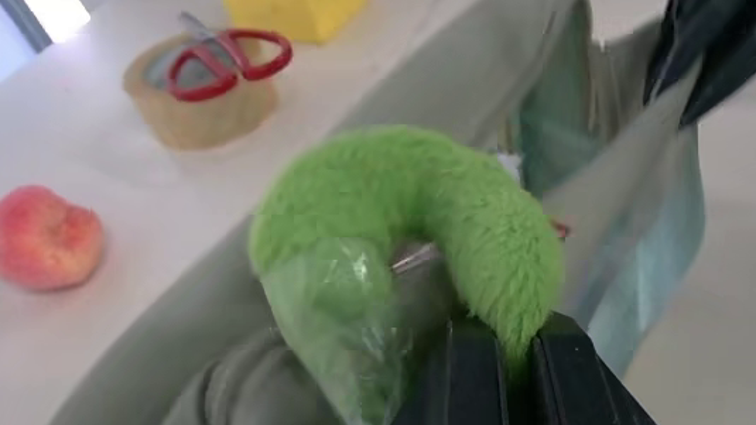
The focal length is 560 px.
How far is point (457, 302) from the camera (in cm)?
9.0
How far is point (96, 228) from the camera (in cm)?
34.0
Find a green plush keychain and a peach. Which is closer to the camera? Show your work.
Green plush keychain: pixel (378, 189), depth ≈ 9.2 cm
Peach: pixel (51, 239), depth ≈ 31.2 cm
Compare the depths: 9.2 < 31.2
Answer: green plush keychain
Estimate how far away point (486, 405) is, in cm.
6.7
